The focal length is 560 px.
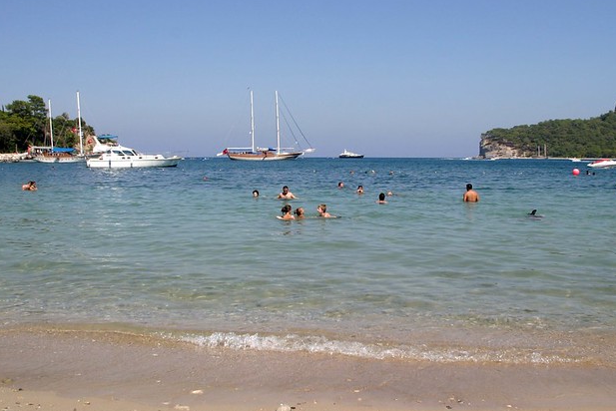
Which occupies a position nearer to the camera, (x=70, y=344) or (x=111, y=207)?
(x=70, y=344)

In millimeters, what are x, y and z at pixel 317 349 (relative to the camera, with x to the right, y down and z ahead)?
(112, 1582, 6130)

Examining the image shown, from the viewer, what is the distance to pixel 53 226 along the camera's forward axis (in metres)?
17.2

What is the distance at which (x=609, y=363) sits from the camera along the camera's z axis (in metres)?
5.67

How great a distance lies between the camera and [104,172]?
6435cm

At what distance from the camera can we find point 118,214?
20432 millimetres

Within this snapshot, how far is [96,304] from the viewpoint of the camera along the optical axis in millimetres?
8128

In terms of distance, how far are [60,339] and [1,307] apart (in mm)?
1992

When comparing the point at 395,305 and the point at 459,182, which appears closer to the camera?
the point at 395,305

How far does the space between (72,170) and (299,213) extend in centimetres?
5979

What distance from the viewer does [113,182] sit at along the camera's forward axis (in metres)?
44.5

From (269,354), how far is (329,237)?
28.4 ft

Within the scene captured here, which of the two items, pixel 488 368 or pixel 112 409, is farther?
pixel 488 368

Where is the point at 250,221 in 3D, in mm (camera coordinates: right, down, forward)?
(-1879, 537, 18217)

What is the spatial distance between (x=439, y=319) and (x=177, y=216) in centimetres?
1396

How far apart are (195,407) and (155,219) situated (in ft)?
48.5

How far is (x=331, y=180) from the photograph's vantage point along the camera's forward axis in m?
50.7

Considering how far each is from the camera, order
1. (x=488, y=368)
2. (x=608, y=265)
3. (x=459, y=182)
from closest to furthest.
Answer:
(x=488, y=368), (x=608, y=265), (x=459, y=182)

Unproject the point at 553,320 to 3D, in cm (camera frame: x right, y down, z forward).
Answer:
(318, 149, 713)

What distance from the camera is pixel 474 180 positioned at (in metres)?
50.1

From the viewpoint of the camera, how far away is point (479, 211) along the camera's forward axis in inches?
834

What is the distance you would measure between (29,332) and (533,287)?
7315 mm

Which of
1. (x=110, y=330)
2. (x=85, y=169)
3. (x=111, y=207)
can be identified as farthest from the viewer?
(x=85, y=169)
